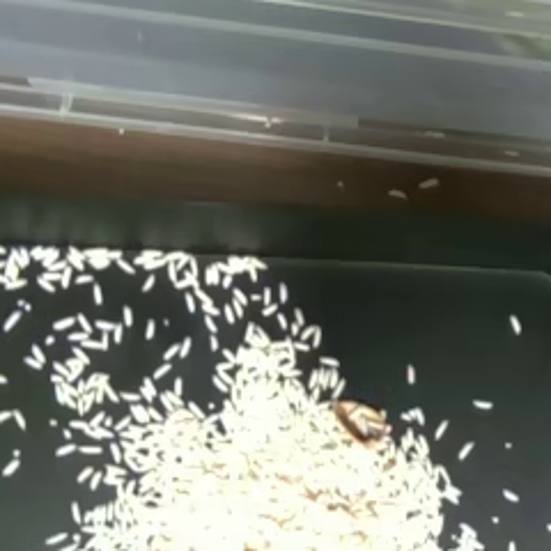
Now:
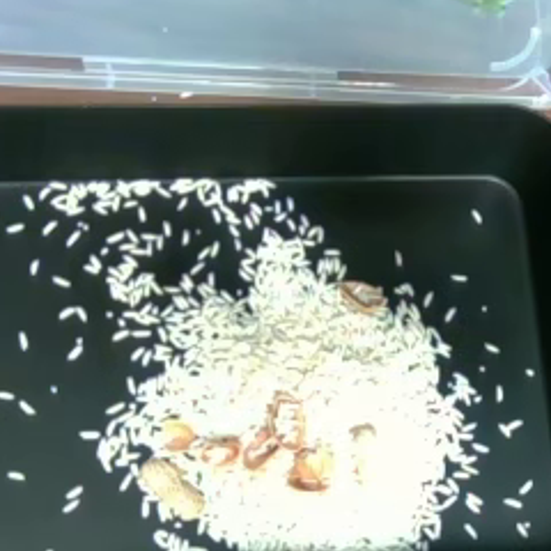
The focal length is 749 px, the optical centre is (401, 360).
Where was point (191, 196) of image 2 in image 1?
[160, 273]
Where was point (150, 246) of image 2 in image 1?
[106, 338]
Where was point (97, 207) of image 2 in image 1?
[42, 281]
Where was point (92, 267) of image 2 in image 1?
[35, 360]
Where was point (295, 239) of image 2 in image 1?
[285, 341]
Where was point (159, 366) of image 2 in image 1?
[110, 491]
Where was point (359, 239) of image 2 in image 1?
[364, 346]
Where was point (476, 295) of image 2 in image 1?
[501, 427]
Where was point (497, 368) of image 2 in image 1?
[513, 520]
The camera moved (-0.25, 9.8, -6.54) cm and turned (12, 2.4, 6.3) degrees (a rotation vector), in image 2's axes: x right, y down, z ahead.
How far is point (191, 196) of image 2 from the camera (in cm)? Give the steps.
Match in image 1: (160, 273)
Lens distortion: small
Without the rotation = (160, 273) rotated by (-12, -2.4, -6.3) degrees = (125, 459)
Parallax in y = 459 - 196 = 263 px
Pixels from centre = 459 - 360 = 99 px
Depth = (focal length * move down - pixels from centre * move ahead) / parallax = (749 * 9.8 - 99 * (-6.54)) / 263 = (7340.2 - (-647.46)) / 263 = 7987.66 / 263 = 30.4 cm
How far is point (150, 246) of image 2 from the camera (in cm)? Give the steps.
Match in image 1: (106, 338)
Lens distortion: small
Without the rotation = (106, 338) rotated by (-12, -2.4, -6.3) degrees = (71, 533)
Parallax in y = 533 - 246 = 287 px
Pixels from centre = 533 - 360 = 173 px
Depth = (focal length * move down - pixels from centre * move ahead) / parallax = (749 * 9.8 - 173 * (-6.54)) / 287 = (7340.2 - (-1131.42)) / 287 = 8471.62 / 287 = 29.5 cm
